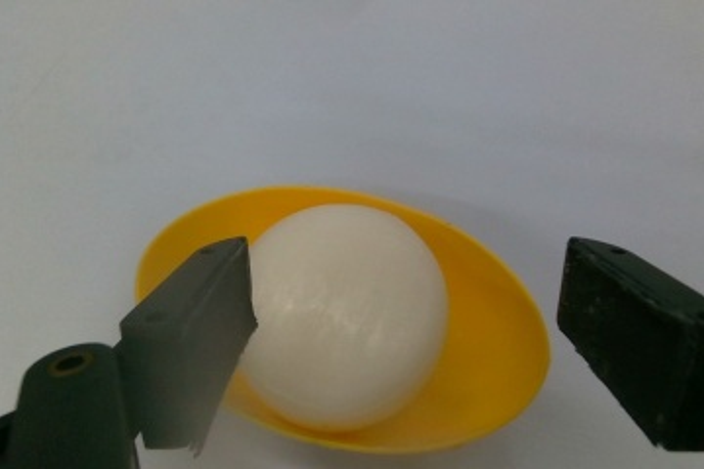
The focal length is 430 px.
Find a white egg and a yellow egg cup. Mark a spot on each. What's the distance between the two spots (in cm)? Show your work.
White egg: at (341, 356), depth ≈ 11.5 cm
Yellow egg cup: at (484, 385), depth ≈ 12.7 cm
Gap across the image ≈ 4.4 cm
Depth gap = 12.7 - 11.5 = 1.2 cm
Total distance = √(gap across the image² + depth gap²) = √(4.4² + 1.2²) = 4.6 cm
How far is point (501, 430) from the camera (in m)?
0.158
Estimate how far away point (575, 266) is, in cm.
8.8
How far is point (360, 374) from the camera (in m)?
0.114
